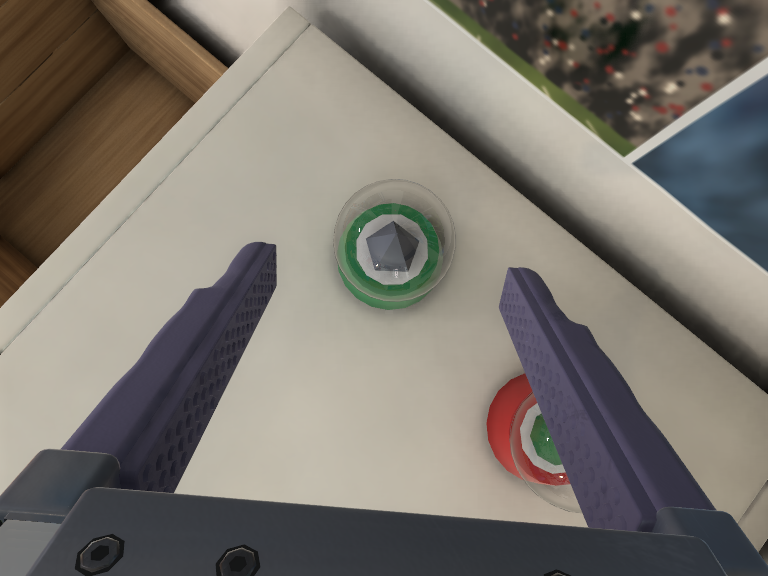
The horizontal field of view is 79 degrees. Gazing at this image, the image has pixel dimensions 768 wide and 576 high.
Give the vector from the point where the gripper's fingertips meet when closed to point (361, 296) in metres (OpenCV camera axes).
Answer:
(-0.013, 0.008, 0.060)

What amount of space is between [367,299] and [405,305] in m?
0.02

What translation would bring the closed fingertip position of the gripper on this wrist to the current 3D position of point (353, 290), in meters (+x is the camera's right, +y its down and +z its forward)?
(-0.017, 0.005, 0.062)

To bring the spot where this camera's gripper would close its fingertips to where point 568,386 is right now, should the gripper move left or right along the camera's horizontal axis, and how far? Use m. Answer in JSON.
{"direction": "right", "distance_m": 0.040}

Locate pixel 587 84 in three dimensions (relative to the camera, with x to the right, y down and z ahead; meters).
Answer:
(0.075, -0.075, 0.172)

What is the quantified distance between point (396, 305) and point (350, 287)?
0.95 inches

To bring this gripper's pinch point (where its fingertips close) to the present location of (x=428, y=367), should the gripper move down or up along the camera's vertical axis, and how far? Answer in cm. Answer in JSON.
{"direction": "down", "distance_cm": 4.3}

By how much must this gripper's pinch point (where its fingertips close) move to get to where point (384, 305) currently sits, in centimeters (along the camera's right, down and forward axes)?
(-0.2, 1.3, 6.1)

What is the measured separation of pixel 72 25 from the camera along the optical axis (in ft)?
1.90

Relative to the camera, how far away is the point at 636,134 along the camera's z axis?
176 mm

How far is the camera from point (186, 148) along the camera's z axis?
240 millimetres

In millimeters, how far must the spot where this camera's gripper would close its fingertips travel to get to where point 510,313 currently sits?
43

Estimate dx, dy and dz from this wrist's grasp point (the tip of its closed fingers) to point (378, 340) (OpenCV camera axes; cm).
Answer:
(-0.5, 3.0, 6.5)

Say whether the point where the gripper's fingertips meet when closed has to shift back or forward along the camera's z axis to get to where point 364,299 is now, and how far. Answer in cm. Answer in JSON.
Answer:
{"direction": "forward", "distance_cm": 6.2}

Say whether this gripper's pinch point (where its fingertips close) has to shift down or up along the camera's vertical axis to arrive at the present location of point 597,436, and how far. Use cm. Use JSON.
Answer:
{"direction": "down", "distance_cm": 3.3}

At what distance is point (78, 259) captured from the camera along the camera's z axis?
232 mm

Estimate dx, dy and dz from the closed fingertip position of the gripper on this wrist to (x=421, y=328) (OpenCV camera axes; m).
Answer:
(0.016, 0.024, 0.066)

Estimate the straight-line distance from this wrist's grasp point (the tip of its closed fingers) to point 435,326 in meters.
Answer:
0.07

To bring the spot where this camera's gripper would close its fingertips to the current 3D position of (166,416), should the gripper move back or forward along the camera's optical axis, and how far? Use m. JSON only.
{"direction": "back", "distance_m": 0.082}
